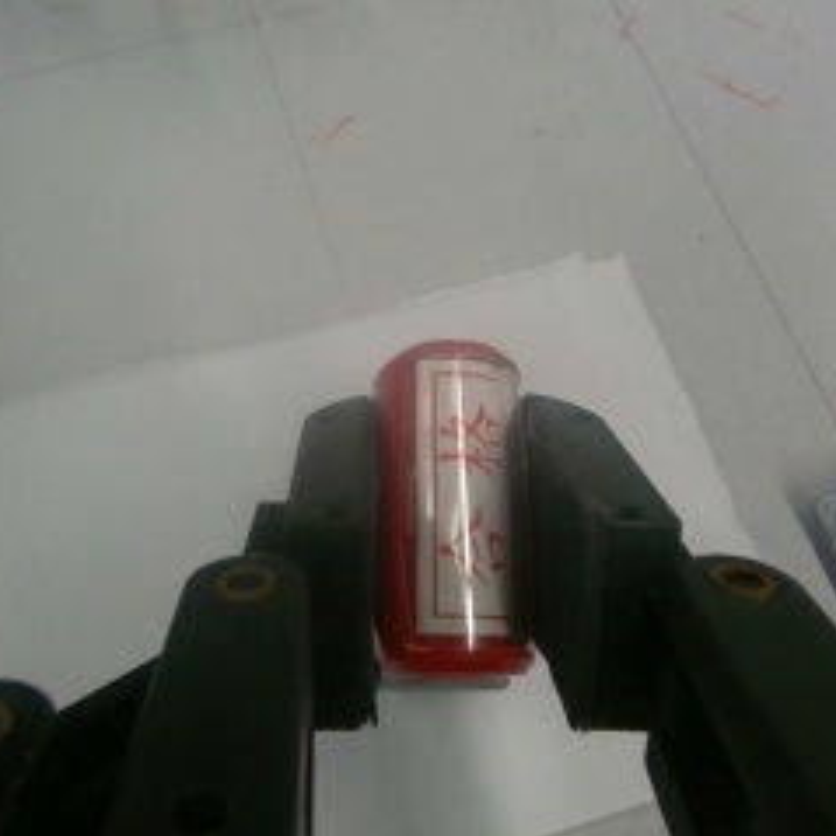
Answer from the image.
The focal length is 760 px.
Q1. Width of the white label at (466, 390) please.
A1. 1.1 centimetres wide.

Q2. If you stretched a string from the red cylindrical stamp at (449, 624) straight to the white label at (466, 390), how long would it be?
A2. That's roughly 3.0 centimetres.

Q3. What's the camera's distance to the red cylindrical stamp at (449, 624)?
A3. It's 8.8 centimetres away.

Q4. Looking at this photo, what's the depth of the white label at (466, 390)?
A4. That's 9.8 centimetres.

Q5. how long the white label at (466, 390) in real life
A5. Best guess, 3.4 centimetres.

